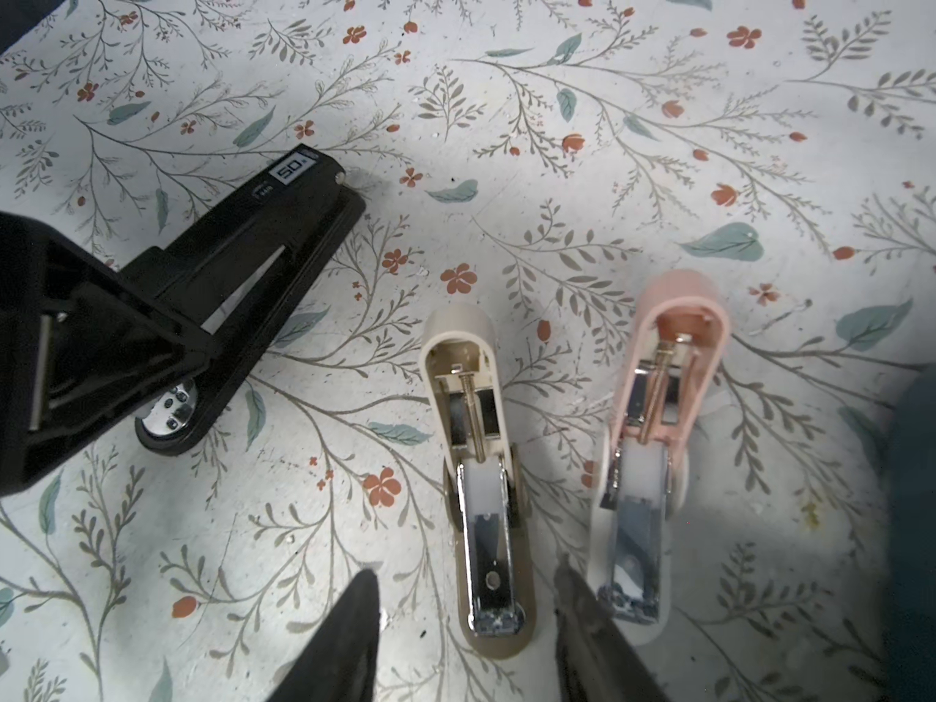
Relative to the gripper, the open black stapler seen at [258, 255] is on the left.
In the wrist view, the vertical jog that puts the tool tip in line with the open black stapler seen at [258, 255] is 4.4 cm up.
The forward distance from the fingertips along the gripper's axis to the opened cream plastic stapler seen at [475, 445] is 5.3 cm.
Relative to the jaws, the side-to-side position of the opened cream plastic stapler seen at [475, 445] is 0.4 cm right.
